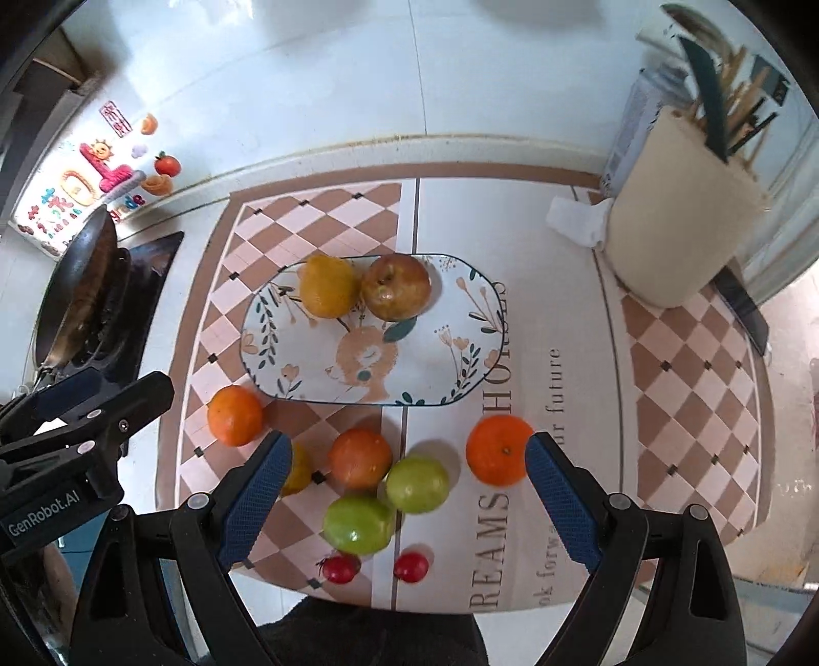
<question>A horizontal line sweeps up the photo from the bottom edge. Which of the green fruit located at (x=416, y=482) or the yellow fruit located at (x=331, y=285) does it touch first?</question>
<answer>The green fruit.</answer>
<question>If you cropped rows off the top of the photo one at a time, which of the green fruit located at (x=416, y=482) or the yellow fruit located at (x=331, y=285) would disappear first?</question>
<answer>The yellow fruit.</answer>
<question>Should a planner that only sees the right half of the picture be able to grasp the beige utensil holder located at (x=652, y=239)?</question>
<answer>Yes.</answer>
